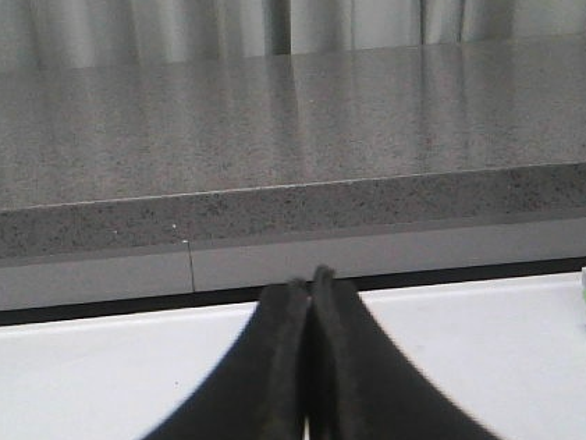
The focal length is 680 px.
Out of pixel [39, 414] and pixel [188, 300], closest to the camera is pixel [39, 414].
